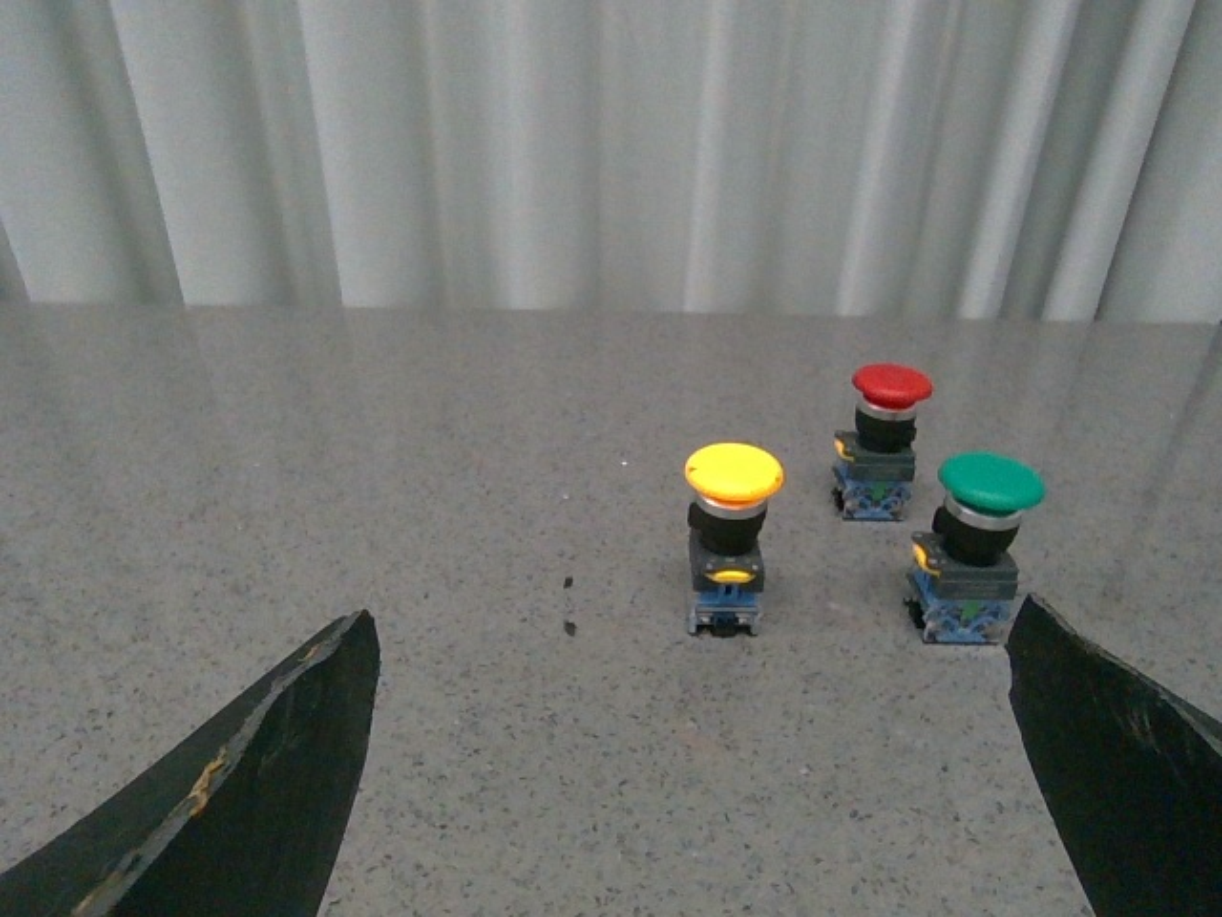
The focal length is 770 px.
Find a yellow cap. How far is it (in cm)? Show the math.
Pixel: (728, 472)
Endpoints: (686, 474), (783, 474)
Size in pixels = 783 − 686 = 97 px
Physical size ≈ 3.8 cm
Depth = focal length × physical size ÷ size in pixels = 770 × 3.8 ÷ 97 = 30.2 cm
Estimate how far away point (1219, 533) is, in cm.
39.6
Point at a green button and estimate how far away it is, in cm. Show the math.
Pixel: (986, 482)
Endpoints: (944, 484), (1041, 484)
Size in pixels = 1041 − 944 = 97 px
Physical size ≈ 3.6 cm
Depth = focal length × physical size ÷ size in pixels = 770 × 3.6 ÷ 97 = 28.6 cm
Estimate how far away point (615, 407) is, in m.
0.53
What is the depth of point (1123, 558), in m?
0.38
